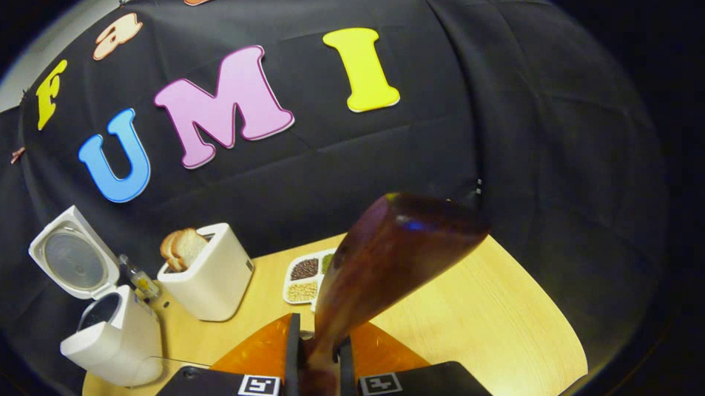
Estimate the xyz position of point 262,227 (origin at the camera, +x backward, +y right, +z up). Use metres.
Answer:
(-0.688, -0.274, -0.101)

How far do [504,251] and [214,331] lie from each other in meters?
0.623

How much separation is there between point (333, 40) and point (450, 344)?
79.7 centimetres

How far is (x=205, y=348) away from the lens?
32.4cm

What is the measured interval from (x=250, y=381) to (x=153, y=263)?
3.025 feet

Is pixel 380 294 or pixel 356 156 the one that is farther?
pixel 356 156

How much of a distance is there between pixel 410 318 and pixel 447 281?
0.323 feet

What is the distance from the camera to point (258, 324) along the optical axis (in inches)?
14.95

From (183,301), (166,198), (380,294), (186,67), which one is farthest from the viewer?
(166,198)

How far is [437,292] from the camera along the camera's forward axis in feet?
1.173

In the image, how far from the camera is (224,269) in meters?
0.426

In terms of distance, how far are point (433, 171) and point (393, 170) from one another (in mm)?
144

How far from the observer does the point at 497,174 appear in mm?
712

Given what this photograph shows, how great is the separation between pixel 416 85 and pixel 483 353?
73.7 centimetres

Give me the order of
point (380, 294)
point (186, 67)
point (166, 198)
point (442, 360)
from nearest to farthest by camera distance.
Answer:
1. point (380, 294)
2. point (442, 360)
3. point (186, 67)
4. point (166, 198)

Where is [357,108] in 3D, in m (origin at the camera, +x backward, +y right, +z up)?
(-0.618, 0.021, 0.278)

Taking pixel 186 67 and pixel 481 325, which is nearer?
pixel 481 325

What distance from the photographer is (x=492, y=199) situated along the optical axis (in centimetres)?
77.3

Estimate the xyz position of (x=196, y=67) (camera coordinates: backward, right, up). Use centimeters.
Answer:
(-46.4, -41.4, 43.0)

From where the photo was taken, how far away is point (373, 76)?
1.941ft

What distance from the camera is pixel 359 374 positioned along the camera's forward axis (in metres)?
0.069

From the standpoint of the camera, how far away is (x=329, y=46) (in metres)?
0.534

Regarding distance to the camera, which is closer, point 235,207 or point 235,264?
point 235,264
